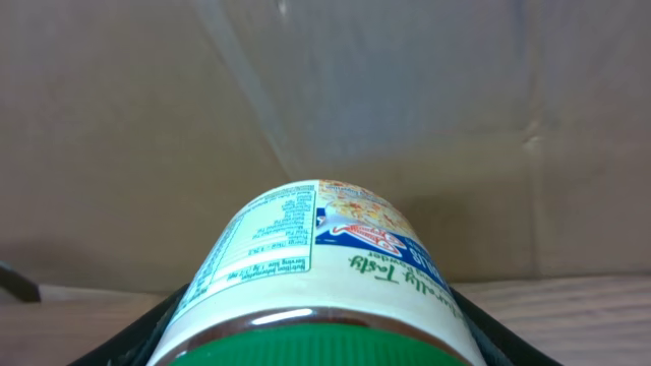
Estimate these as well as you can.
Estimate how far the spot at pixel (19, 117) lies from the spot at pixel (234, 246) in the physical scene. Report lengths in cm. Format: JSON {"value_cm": 30}
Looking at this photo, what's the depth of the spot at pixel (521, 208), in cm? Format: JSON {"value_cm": 20}
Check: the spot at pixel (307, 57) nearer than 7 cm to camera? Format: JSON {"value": false}
